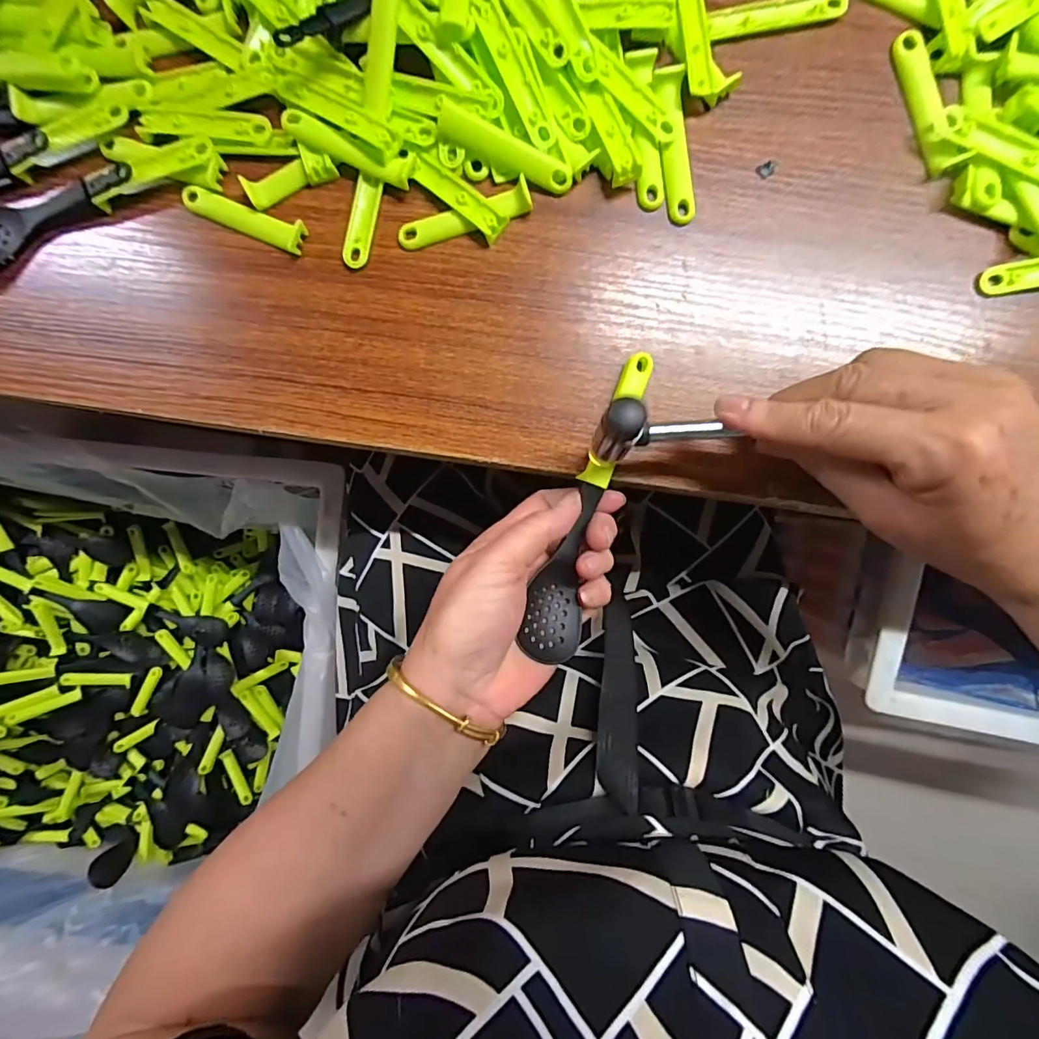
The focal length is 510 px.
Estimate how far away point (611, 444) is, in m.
0.273
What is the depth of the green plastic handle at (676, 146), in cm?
28.0
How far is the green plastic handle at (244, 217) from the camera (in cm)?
28.9
